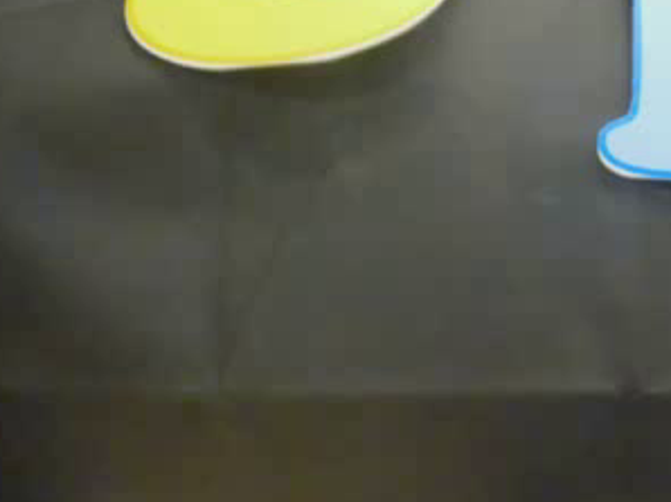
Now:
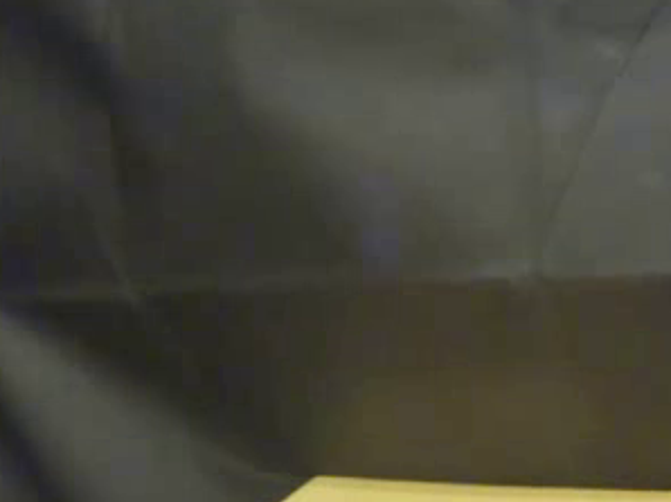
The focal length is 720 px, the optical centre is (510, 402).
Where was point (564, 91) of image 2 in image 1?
[254, 221]
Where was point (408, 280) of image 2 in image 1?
[123, 384]
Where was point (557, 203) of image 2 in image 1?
[241, 322]
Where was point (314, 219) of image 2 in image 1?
[51, 326]
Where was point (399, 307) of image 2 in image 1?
[116, 407]
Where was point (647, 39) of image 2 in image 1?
[330, 172]
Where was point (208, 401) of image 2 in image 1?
out of view
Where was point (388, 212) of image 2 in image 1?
[108, 324]
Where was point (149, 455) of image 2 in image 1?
out of view
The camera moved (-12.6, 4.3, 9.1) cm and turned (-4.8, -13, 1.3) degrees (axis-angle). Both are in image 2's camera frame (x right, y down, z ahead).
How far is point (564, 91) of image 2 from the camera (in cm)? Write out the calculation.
In image 1: (254, 221)
Lens distortion: too large to triangulate
Depth ≈ 47.8 cm
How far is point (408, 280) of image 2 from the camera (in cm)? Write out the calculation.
In image 1: (123, 384)
Lens distortion: too large to triangulate
Depth ≈ 53.4 cm
